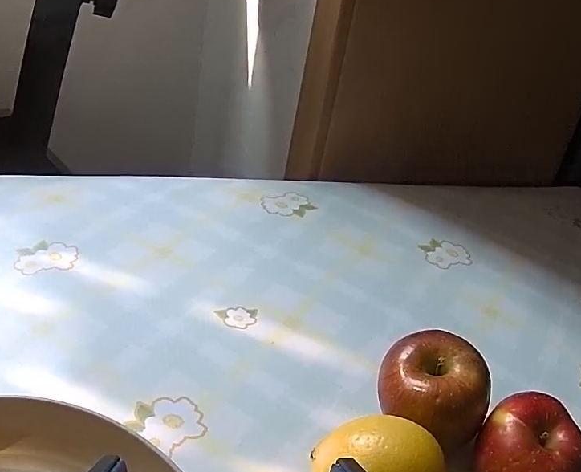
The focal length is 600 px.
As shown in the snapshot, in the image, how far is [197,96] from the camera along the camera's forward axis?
3.731 feet

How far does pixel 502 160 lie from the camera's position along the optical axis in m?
0.632

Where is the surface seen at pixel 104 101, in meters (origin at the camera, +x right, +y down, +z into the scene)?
(-0.343, -0.262, 1.079)

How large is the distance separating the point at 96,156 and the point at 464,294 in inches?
34.84

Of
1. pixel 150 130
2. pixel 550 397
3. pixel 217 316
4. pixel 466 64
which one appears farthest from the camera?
pixel 150 130

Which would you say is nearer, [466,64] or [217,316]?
[217,316]

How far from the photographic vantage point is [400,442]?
0.818 ft

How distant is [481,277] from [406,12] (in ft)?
0.782

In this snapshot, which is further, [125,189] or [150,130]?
[150,130]

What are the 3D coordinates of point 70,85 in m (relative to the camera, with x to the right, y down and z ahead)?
(-0.399, -0.290, 1.039)

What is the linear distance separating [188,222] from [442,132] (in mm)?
284

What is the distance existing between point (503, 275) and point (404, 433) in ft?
0.837

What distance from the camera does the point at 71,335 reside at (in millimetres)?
335

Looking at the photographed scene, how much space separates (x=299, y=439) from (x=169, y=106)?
933 millimetres

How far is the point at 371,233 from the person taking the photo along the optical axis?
0.485 metres

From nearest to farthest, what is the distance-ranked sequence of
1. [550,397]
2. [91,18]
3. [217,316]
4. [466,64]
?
[550,397] < [217,316] < [466,64] < [91,18]

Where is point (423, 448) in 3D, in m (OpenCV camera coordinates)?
(0.061, 0.092, 0.250)

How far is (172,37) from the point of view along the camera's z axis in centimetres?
105.6

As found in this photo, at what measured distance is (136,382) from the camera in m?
0.315

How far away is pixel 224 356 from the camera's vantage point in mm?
345

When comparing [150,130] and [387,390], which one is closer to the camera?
[387,390]

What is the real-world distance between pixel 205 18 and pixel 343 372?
87.1cm

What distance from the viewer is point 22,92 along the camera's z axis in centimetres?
74.4
